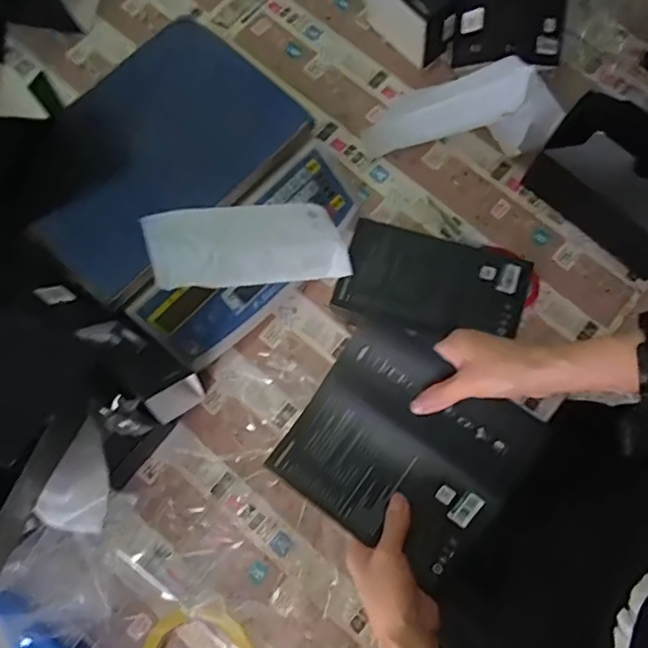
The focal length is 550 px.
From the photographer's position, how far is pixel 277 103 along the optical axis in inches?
21.87

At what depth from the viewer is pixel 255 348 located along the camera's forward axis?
2.009 ft

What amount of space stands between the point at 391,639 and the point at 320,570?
182mm

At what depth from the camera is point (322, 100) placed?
0.700 meters

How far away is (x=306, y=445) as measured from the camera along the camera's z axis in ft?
1.579

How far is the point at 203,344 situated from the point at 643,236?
0.472m

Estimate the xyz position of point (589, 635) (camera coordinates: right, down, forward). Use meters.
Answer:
(0.192, 0.225, 0.398)

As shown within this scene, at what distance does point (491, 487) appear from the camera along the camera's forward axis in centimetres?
45.0

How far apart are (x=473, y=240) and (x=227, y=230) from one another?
0.303 metres

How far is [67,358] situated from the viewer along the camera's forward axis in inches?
17.59

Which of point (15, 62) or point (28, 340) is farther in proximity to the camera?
point (15, 62)

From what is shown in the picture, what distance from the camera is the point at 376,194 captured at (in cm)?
65.7

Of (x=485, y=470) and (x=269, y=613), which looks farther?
(x=269, y=613)

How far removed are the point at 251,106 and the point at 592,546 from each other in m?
0.497

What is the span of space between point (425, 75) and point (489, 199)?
18.7 centimetres

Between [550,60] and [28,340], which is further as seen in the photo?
[550,60]

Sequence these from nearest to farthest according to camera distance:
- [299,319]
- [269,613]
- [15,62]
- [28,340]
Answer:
1. [28,340]
2. [269,613]
3. [299,319]
4. [15,62]

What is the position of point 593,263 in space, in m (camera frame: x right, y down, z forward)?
(0.312, -0.070, 0.638)

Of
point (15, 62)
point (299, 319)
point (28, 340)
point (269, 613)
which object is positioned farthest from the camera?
point (15, 62)

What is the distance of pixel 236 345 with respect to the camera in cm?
61.4

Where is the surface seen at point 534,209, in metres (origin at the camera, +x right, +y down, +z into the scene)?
(0.250, -0.136, 0.654)

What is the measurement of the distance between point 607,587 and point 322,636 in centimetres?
27.6

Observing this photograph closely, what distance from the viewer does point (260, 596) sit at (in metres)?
0.552
